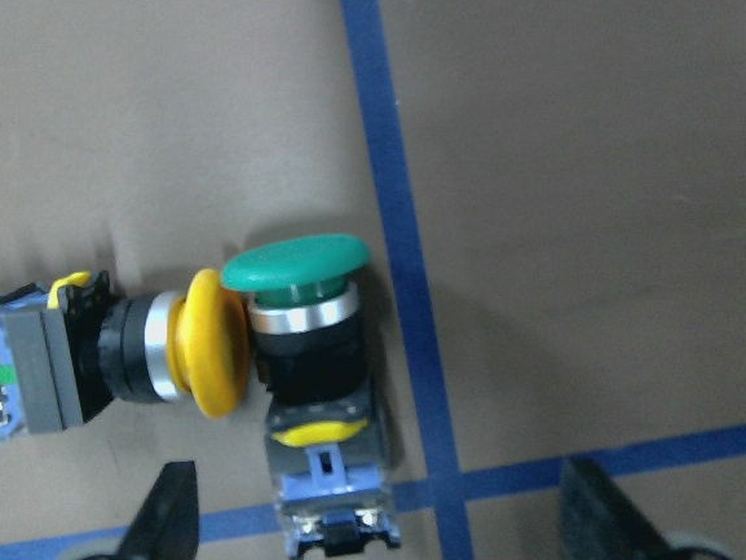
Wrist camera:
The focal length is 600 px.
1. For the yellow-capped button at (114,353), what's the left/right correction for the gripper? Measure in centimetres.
7cm to the left.
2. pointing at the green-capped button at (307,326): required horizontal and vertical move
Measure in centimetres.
2cm to the left, then 4cm up.
